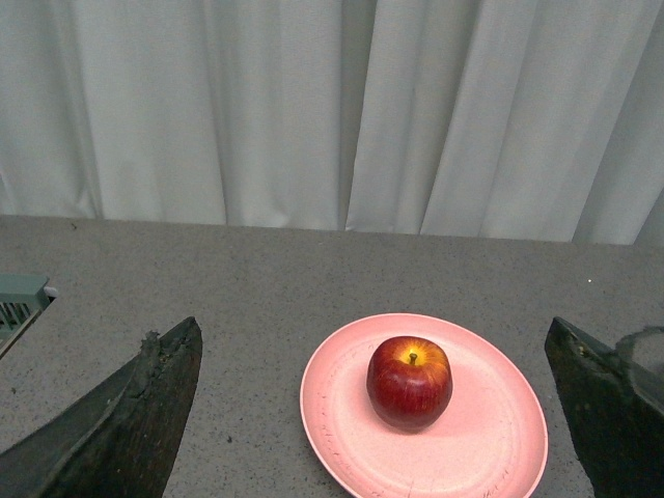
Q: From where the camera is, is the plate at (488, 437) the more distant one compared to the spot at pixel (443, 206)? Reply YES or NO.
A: NO.
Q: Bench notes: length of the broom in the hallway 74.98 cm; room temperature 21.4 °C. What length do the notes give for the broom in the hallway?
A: The notes give its length as 74.98 cm.
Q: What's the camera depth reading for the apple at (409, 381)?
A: Maybe 348 mm.
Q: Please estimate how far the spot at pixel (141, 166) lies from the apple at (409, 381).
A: Roughly 530 mm.
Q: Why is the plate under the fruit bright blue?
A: The plate isn't blue; it is pink.
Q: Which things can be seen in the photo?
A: An apple, a plate, a grey surface, a pale curtain, two dark gripper fingers, a greenish-grey slotted object at the left edge and a grey rounded object at the right edge.
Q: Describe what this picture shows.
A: A red apple sits on a pink plate on a dark grey surface in front of a pale curtain, with dark gripper fingers reaching in from both sides.
